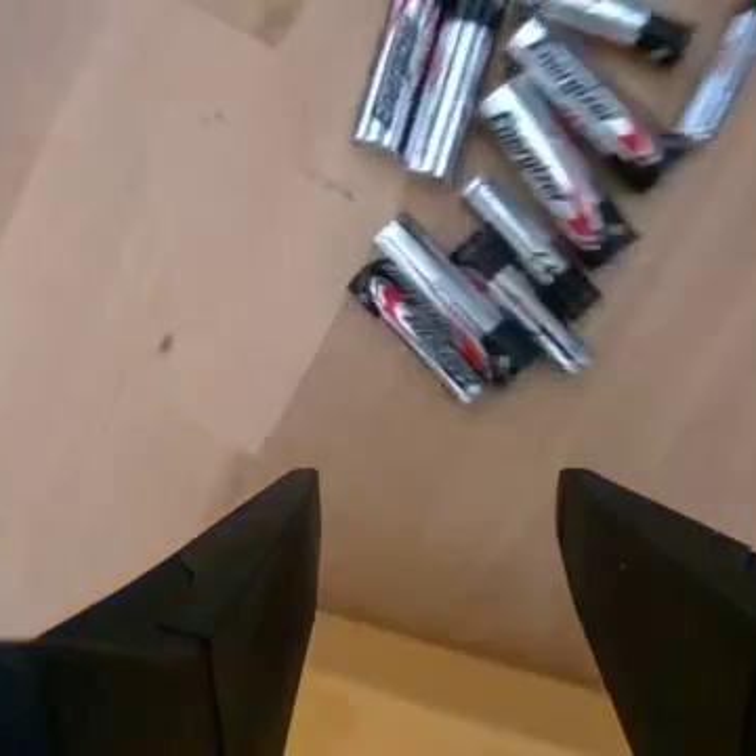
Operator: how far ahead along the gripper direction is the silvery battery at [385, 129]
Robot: ~8cm
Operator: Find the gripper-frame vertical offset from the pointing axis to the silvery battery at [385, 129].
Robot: up: 6cm
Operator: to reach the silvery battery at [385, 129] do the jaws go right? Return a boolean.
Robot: false
